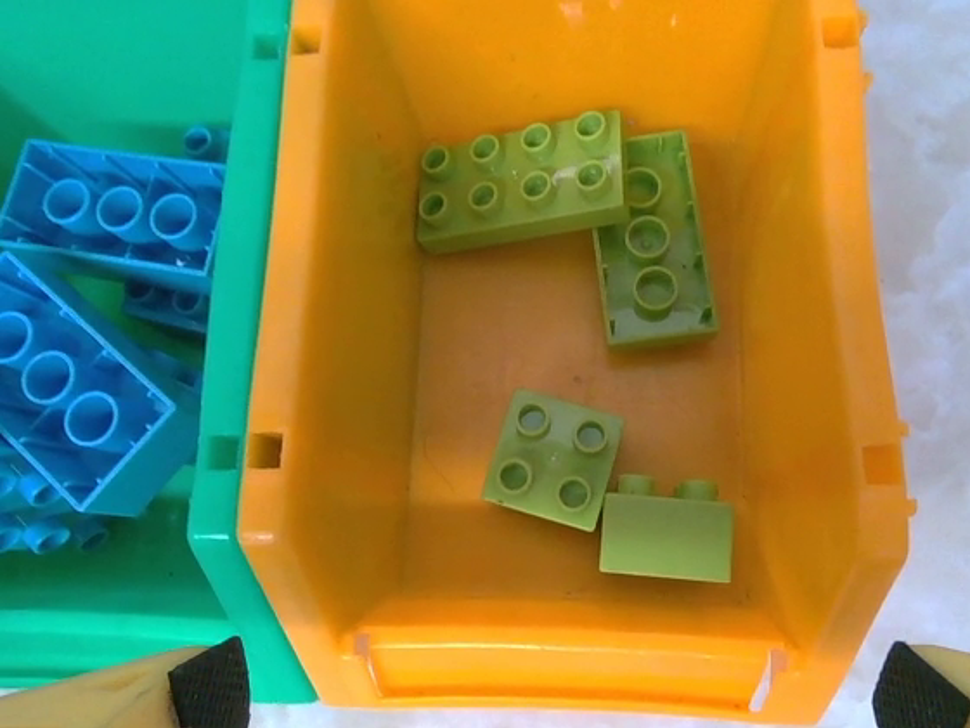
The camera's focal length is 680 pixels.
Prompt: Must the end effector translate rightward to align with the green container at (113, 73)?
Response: No

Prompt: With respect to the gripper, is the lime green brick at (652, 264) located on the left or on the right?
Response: Right

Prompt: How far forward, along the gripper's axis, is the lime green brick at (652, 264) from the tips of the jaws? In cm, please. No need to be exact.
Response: Approximately 13 cm

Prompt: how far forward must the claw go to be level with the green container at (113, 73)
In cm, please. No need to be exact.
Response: Approximately 14 cm

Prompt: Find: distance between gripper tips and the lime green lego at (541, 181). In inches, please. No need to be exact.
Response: Approximately 6 in

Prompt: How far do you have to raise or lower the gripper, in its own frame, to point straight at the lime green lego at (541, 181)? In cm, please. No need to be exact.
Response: 5 cm up

